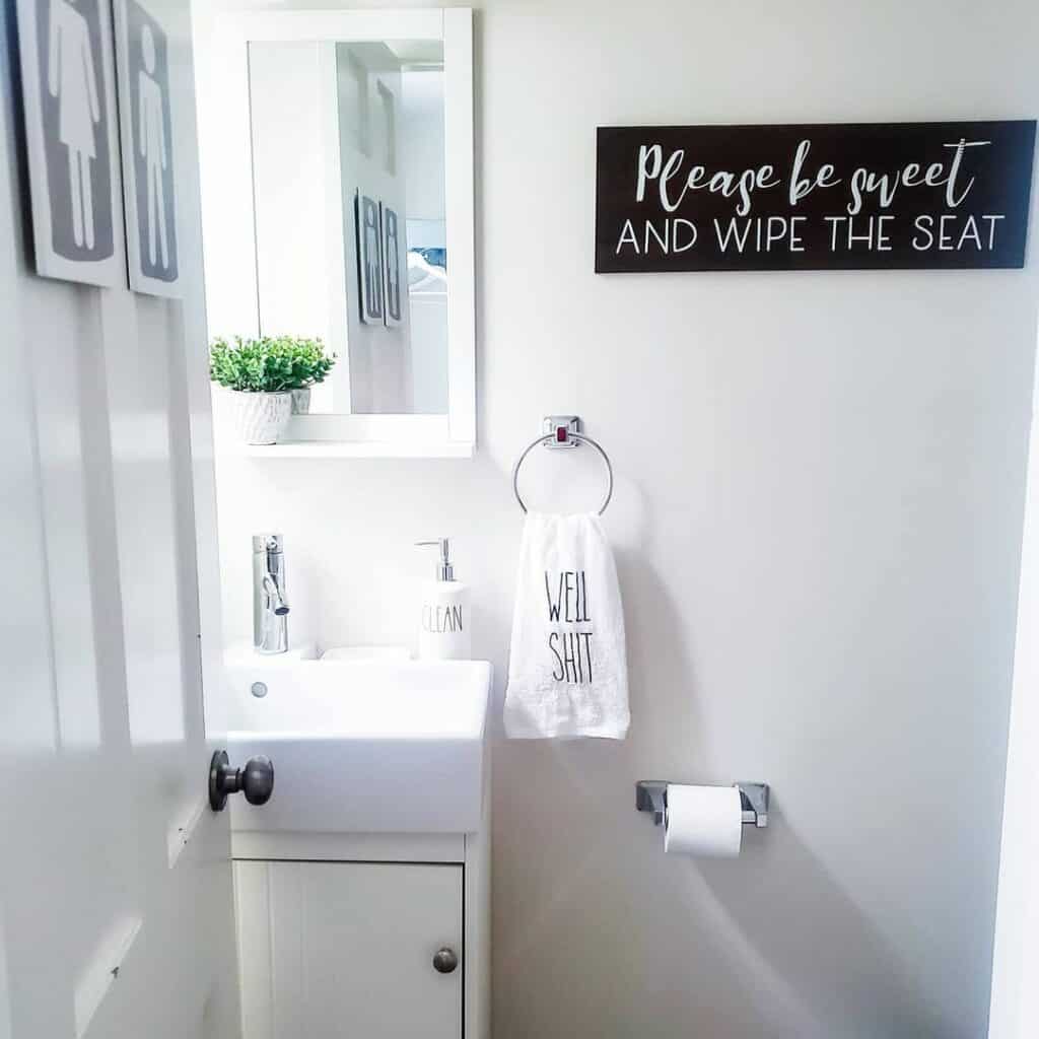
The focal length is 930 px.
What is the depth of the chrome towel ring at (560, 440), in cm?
160.0
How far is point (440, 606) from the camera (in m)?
1.589
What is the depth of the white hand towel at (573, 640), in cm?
158.9
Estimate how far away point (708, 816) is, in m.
1.598
